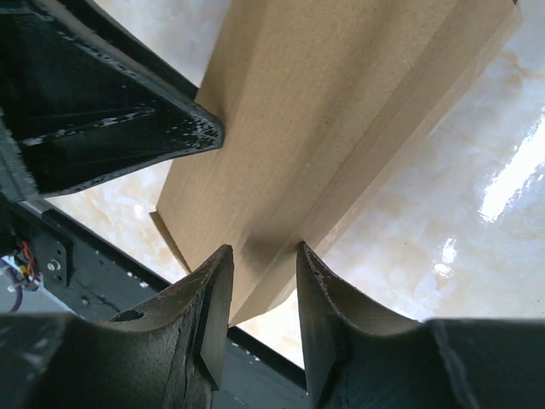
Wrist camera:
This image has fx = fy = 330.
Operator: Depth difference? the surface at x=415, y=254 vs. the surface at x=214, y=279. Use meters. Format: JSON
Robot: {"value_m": 0.096}
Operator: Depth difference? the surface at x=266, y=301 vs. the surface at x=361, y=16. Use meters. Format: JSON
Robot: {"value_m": 0.075}
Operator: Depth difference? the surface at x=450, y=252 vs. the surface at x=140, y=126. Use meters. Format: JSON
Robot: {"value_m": 0.053}
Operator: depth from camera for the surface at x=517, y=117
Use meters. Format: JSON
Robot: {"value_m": 0.153}
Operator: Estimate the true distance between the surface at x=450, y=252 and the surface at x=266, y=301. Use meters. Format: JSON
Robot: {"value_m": 0.109}
